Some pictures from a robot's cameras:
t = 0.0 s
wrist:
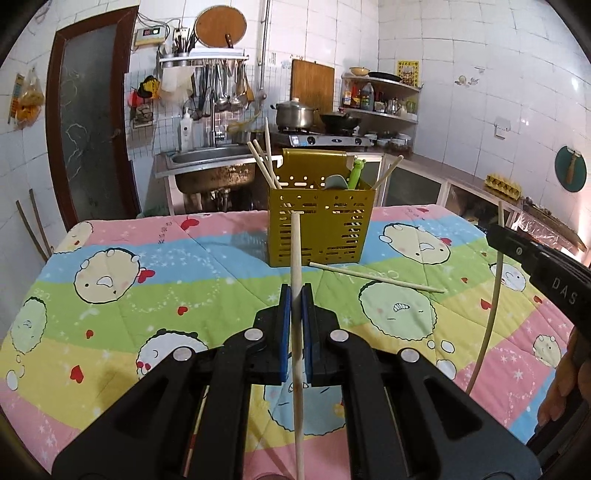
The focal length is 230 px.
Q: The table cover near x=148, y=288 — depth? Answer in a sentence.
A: It's 10.7 inches away.
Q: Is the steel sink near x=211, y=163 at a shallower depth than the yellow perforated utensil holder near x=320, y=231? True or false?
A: false
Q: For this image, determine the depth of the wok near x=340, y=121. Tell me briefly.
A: 56.4 inches.
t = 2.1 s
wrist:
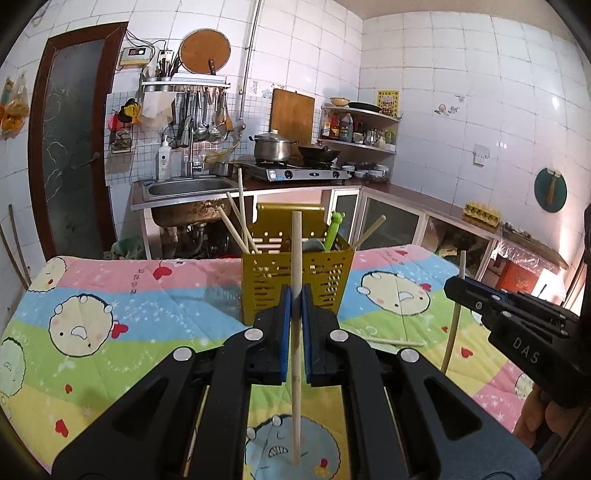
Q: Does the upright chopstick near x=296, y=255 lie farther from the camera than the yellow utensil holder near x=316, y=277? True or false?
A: false
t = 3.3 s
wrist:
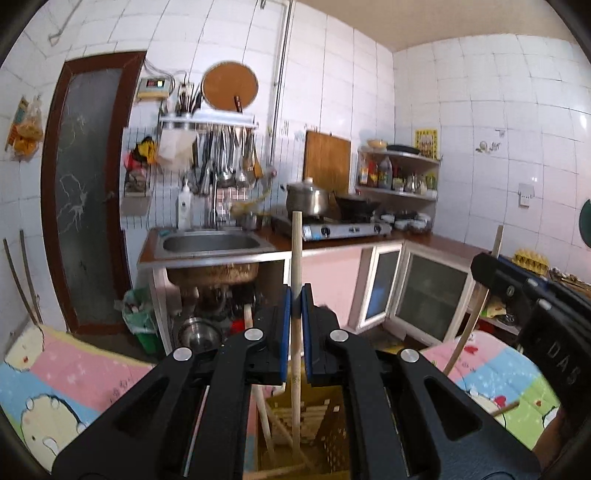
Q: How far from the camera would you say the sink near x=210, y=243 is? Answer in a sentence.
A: The sink near x=210, y=243 sits about 39.0 inches away.
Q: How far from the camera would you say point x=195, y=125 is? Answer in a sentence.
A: The camera is 42.9 inches from point x=195, y=125.
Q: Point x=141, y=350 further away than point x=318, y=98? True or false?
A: false
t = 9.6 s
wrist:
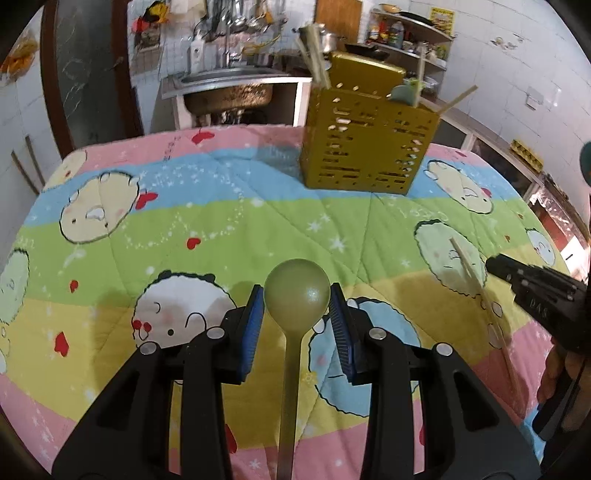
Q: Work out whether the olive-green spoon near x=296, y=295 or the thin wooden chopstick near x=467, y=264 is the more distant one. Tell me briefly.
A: Probably the thin wooden chopstick.
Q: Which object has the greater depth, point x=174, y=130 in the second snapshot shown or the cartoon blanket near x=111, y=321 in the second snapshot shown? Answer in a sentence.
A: I think point x=174, y=130 in the second snapshot shown.
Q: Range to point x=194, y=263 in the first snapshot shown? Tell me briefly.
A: About 13.0 inches.
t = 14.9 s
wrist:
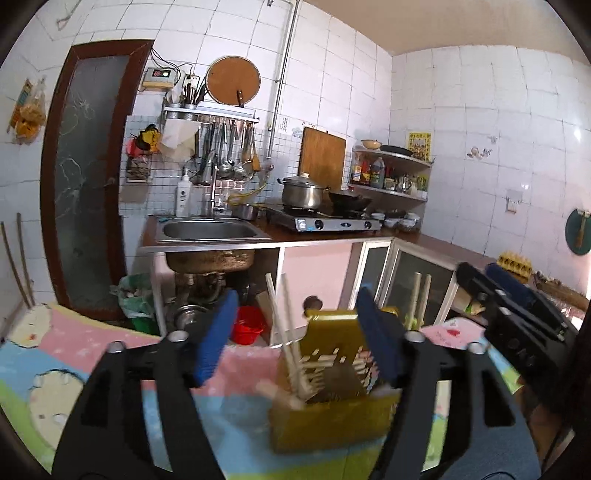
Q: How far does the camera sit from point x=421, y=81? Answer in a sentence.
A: Its depth is about 65.3 inches.
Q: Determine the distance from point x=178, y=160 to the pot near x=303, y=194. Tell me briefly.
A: Best guess: 29.6 inches.
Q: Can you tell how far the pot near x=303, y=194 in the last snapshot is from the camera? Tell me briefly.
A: About 49.3 inches from the camera.
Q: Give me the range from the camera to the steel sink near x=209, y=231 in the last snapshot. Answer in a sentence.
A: It's 41.7 inches away.
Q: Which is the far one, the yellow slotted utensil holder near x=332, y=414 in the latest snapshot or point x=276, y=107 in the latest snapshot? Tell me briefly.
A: Farther: point x=276, y=107 in the latest snapshot
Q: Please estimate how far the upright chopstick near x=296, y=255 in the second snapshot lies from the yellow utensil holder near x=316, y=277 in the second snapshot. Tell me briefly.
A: About 7.2 inches, straight-line.
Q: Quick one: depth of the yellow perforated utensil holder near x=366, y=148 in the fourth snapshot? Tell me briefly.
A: Approximately 9.5 inches.
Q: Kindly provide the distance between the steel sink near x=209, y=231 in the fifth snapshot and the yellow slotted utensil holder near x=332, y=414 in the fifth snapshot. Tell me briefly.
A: Somewhere around 40.7 inches.
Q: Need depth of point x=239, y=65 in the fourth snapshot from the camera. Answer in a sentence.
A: I'd estimate 42.5 inches.
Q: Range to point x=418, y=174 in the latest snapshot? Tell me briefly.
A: 71.7 inches, roughly.
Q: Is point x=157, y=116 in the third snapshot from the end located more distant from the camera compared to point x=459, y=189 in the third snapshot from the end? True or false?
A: false
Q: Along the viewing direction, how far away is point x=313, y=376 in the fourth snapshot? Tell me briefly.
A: Maybe 5.4 inches.
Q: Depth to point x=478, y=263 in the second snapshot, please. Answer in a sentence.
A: The depth is 45.9 inches.
